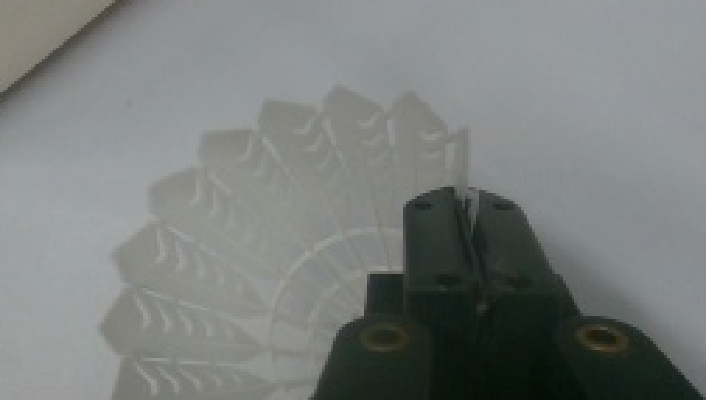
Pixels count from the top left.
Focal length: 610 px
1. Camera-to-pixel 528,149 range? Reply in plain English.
The depth is 188 mm.
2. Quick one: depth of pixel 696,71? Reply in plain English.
About 191 mm from the camera.
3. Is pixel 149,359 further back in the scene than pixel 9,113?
no
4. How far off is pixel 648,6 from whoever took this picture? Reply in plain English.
203 mm or so.
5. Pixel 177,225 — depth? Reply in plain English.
Close to 187 mm.
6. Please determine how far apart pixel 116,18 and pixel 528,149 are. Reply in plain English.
About 155 mm, straight-line.
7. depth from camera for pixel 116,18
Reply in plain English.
Depth: 228 mm.
